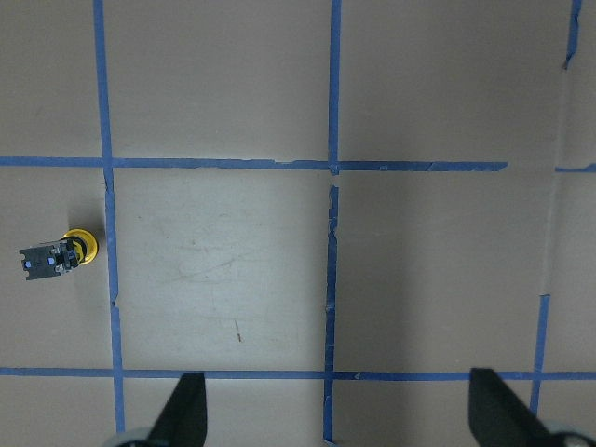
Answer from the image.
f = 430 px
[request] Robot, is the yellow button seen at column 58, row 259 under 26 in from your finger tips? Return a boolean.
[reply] true
